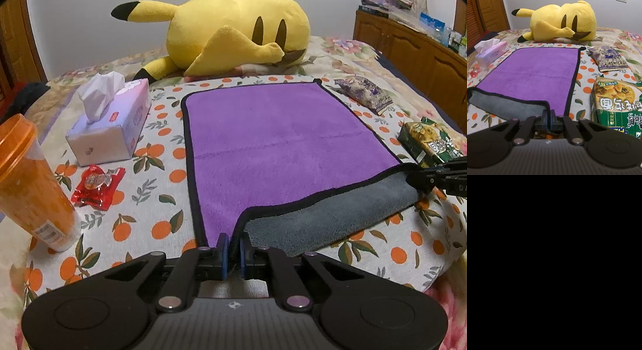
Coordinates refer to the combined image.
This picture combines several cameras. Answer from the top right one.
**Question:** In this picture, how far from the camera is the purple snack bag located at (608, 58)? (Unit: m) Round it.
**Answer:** I'd estimate 0.26 m.

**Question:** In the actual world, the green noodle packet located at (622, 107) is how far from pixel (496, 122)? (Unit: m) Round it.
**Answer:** 0.24 m or so.

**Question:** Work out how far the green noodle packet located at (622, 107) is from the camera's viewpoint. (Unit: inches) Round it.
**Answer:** That's 5 in.

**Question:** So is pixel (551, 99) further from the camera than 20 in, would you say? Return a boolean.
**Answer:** false

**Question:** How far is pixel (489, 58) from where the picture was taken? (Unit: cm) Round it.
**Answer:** About 36 cm from the camera.

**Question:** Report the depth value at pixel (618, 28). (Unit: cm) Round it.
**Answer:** Maybe 106 cm.

